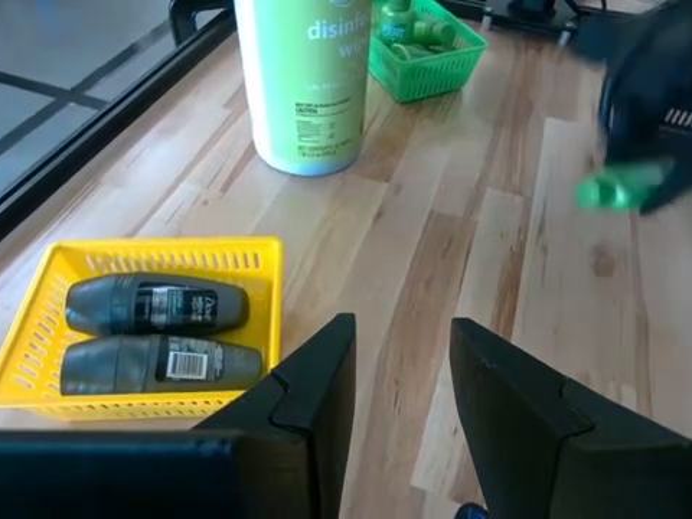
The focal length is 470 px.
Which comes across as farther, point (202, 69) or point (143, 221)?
point (202, 69)

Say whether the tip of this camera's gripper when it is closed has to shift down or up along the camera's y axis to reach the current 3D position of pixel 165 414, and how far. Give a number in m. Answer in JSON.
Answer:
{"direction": "down", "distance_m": 0.071}

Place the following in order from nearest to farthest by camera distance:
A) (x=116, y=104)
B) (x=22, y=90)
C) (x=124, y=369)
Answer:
(x=124, y=369) → (x=116, y=104) → (x=22, y=90)

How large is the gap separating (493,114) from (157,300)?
1.337 ft

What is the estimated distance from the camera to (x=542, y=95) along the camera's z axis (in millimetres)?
549

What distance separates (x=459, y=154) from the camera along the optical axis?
472 mm

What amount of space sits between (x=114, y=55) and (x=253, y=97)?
2.314m

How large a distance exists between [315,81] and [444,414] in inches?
10.40

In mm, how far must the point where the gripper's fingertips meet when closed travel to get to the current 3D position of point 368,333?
233

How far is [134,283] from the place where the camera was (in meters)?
0.306

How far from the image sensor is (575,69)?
0.592 meters

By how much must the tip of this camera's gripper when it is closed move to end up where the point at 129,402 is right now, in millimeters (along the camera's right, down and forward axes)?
(-133, 59, 150)

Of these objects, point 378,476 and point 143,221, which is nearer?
point 378,476

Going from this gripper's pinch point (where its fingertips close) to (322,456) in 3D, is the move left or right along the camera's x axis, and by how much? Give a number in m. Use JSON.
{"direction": "left", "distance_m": 0.017}

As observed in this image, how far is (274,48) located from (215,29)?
305 millimetres

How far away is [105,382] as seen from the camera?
27.0 cm

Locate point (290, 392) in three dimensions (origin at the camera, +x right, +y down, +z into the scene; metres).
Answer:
(-0.008, 0.020, 0.069)

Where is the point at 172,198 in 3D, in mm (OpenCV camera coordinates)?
(-155, -55, 423)

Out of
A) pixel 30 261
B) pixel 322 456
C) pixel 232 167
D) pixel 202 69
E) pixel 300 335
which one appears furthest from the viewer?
pixel 202 69

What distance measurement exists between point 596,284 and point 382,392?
7.93 inches

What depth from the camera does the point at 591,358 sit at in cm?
33.0

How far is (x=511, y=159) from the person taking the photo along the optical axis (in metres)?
0.471

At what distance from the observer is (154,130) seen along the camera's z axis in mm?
483

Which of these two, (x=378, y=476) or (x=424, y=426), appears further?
(x=424, y=426)

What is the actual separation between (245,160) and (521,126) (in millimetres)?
299

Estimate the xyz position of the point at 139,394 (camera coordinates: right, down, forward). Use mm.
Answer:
(-115, 75, 262)

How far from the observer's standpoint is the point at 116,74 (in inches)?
85.40
